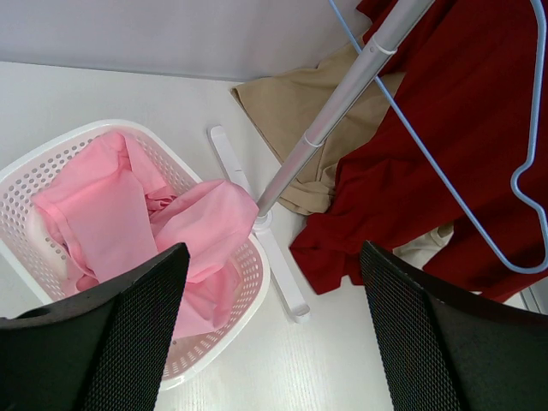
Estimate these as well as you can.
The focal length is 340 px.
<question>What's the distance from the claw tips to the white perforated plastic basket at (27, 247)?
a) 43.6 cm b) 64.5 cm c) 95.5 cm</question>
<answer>a)</answer>
